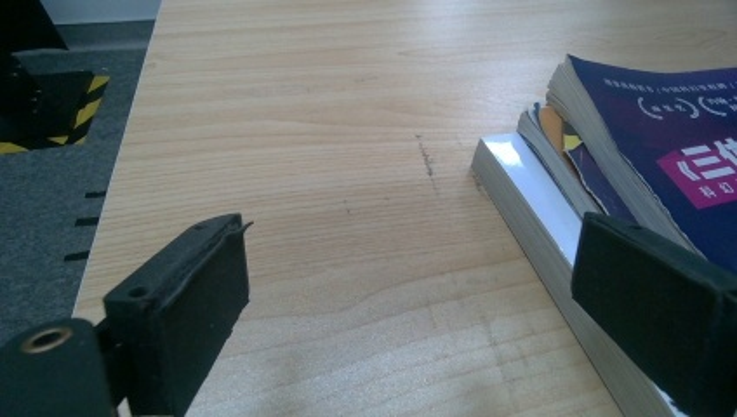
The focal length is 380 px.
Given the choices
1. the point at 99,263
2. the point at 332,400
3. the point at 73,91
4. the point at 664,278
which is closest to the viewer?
the point at 664,278

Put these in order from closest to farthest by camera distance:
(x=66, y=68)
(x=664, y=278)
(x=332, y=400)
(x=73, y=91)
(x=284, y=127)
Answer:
1. (x=664, y=278)
2. (x=332, y=400)
3. (x=284, y=127)
4. (x=73, y=91)
5. (x=66, y=68)

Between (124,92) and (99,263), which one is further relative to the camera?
(124,92)

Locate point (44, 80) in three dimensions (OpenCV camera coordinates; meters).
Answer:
(-0.990, -0.391, 1.141)

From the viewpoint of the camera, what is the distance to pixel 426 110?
8.42 inches

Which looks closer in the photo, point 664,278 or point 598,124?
point 664,278

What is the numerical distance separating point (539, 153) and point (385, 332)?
0.101 metres

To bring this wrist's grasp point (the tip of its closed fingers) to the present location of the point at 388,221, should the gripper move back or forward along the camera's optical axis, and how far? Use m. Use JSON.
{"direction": "forward", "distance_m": 0.052}

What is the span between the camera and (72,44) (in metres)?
1.261

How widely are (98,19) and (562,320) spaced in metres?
1.615

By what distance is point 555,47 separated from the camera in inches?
10.32

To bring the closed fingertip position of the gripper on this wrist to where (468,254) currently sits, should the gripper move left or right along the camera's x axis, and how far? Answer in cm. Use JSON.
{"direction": "right", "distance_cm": 3.2}

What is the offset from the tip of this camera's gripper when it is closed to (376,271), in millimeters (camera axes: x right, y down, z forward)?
(-7, 18, 37)

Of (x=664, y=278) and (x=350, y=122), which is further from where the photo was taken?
(x=350, y=122)

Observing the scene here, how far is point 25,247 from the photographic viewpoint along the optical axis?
2.690 ft

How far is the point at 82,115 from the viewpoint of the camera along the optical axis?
3.534 feet

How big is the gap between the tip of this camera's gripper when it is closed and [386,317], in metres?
0.042

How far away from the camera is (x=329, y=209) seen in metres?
0.169

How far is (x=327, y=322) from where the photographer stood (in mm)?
138

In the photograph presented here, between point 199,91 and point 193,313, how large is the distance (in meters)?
0.187

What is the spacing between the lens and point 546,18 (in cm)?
28.9

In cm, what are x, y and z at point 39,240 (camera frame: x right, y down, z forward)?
(-73.3, 7.1, 83.1)

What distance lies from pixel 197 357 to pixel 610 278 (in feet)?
0.282

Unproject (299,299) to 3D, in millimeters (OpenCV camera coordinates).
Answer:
(-26, 34, 143)

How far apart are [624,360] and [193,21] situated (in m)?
0.311

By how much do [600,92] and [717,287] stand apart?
125 millimetres

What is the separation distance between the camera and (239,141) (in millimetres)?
193
